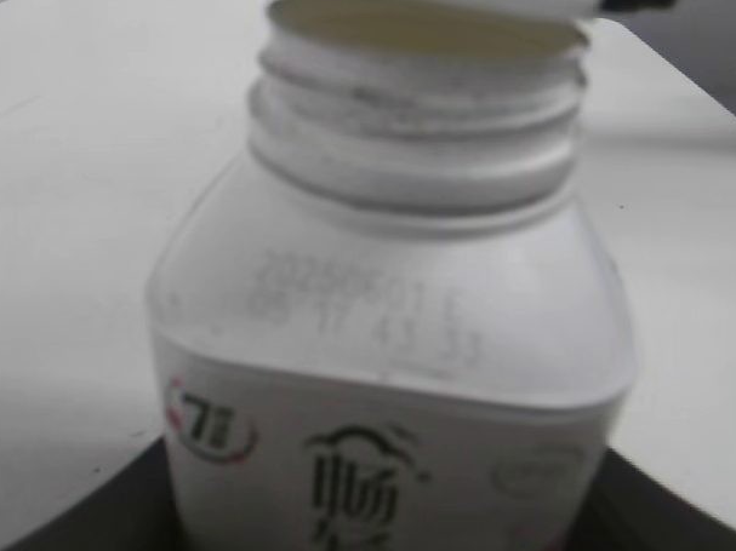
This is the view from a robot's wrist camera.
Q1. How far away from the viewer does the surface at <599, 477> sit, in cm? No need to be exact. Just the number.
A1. 8

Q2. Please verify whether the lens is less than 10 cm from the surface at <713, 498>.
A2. No

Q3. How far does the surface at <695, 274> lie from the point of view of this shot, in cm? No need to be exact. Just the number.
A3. 24

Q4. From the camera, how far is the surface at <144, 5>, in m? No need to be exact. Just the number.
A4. 0.55

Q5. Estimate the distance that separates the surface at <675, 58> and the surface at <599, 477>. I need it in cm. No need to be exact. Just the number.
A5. 66

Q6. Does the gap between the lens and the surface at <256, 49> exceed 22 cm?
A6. Yes

